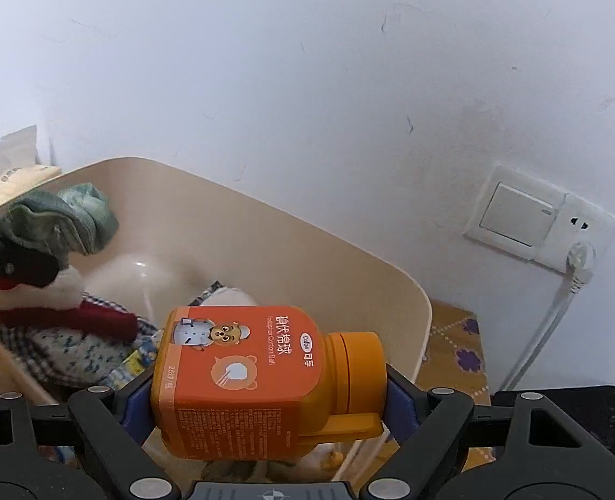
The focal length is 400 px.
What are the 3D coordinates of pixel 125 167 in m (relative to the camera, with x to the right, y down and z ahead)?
(-0.153, -0.072, 0.308)

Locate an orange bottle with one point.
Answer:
(259, 382)

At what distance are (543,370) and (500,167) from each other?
0.27 meters

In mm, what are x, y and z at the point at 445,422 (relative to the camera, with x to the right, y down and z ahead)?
(31, 37, 77)

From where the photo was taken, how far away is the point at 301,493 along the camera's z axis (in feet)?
0.18

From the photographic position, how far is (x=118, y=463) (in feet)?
0.19

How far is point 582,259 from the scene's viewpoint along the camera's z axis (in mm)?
344

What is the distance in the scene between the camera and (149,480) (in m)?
0.05

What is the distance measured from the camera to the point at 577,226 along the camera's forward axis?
331 millimetres

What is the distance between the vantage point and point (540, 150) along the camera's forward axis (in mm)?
312

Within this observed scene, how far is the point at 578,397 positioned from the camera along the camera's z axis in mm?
388

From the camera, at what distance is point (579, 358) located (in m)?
0.40

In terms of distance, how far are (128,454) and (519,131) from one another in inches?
14.47

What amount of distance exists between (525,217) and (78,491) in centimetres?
39.9
